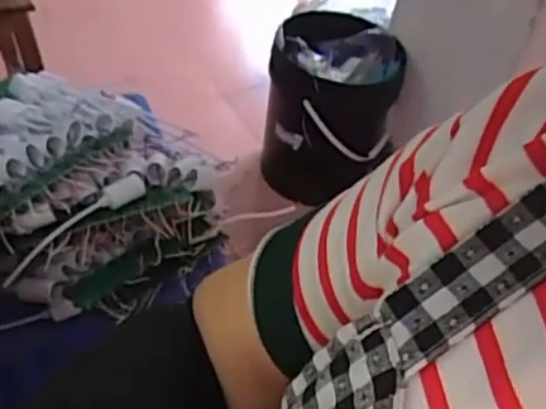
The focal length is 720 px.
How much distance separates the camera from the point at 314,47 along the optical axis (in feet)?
5.781

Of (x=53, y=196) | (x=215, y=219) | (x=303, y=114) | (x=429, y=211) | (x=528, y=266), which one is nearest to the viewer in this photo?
(x=528, y=266)

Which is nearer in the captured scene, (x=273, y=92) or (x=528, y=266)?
(x=528, y=266)

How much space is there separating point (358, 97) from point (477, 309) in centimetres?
144.6

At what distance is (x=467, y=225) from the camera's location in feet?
0.793

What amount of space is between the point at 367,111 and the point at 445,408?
4.857 ft

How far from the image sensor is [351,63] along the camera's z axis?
5.861ft

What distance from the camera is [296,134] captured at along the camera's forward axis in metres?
1.707

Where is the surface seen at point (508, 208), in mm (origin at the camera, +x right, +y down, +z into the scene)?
(79, 1, 237)

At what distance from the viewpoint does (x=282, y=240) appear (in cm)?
36.2

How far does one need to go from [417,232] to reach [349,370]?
0.054 m

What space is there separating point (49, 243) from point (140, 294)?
0.121 metres

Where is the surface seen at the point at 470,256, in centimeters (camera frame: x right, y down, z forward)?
(6.6, 1.8, 23.7)

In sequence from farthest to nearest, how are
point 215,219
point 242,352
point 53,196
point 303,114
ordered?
point 303,114, point 215,219, point 53,196, point 242,352

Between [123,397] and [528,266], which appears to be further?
[123,397]

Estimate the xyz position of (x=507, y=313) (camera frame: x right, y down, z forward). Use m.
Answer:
(0.073, 0.034, 0.219)

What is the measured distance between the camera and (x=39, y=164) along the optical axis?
873 millimetres

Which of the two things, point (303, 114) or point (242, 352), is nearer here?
point (242, 352)

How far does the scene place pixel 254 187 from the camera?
1.842 metres

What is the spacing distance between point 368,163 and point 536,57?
1.591ft

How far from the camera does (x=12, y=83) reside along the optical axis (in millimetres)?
1089

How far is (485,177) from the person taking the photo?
0.799 ft

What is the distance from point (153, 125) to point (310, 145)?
1.850 feet
